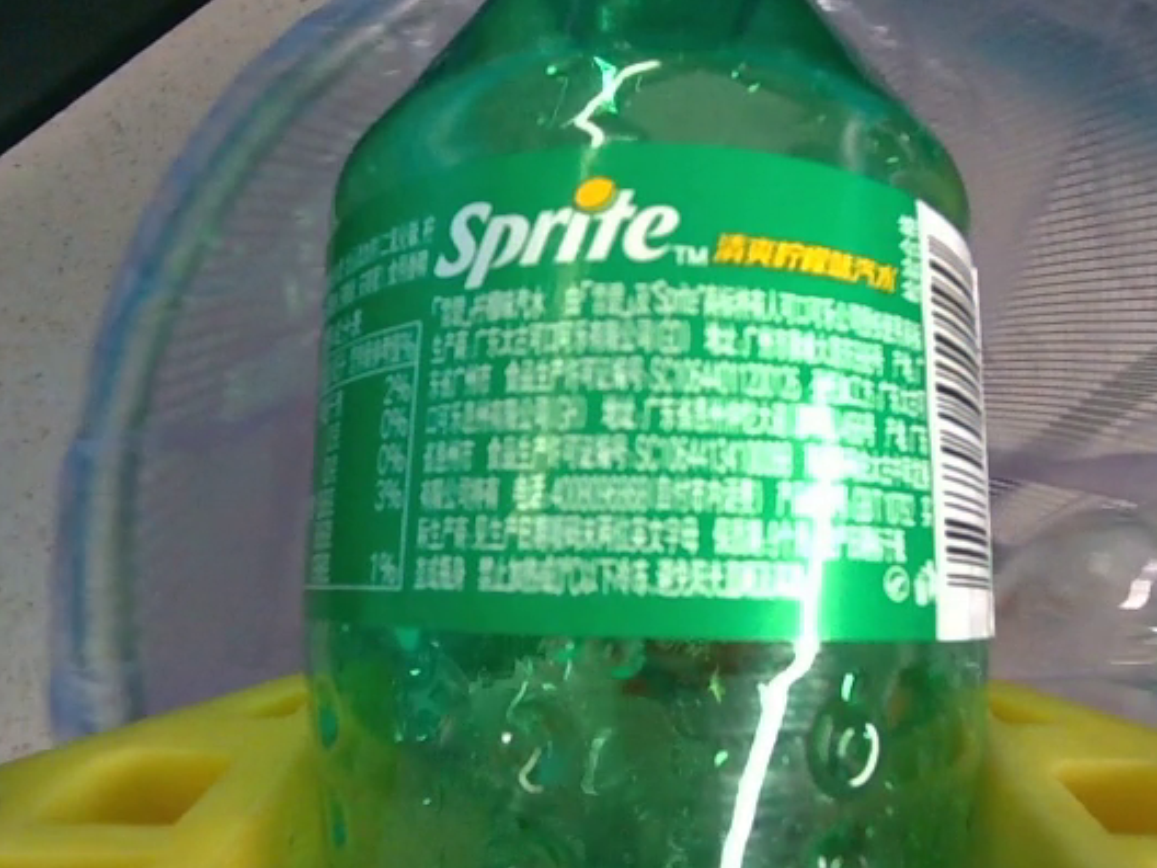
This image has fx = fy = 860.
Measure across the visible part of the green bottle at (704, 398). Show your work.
True size ≈ 5.8 cm
Edge pixels: (321, 398), (980, 398)
Size in pixels = 980 - 321 = 659 px
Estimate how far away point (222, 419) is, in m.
0.15
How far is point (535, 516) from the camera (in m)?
0.06
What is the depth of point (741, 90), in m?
0.07
